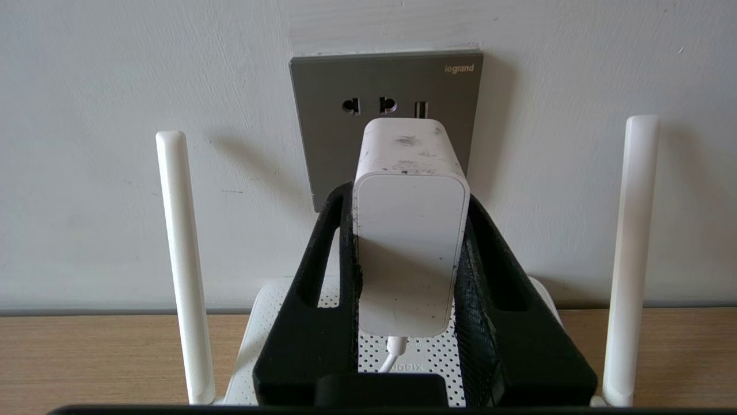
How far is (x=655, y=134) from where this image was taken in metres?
0.167

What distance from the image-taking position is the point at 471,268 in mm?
92

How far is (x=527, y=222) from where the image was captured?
215mm

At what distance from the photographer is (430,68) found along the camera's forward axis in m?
0.158

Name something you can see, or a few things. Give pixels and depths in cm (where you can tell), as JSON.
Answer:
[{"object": "white adapter", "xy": [410, 230], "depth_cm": 10.0}, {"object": "white router", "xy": [268, 313]}, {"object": "dark grey wall socket", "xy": [322, 116], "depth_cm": 17.0}]

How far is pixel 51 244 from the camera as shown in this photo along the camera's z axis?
243 millimetres

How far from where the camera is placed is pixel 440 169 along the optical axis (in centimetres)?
9.5

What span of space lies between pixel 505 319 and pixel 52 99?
0.223 meters

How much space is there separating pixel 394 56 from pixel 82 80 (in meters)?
0.147

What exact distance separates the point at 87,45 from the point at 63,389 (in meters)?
0.222

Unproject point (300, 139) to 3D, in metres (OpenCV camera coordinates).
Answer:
(-0.035, -0.038, 0.191)

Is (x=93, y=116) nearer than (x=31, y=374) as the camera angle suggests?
Yes

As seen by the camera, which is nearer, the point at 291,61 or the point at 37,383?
the point at 291,61

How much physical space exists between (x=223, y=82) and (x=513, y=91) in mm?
134

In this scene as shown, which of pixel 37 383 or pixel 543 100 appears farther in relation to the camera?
pixel 37 383

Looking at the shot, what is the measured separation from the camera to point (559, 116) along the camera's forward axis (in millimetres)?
177

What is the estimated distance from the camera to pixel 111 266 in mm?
255

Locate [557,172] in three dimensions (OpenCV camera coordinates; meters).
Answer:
(0.100, -0.022, 0.195)
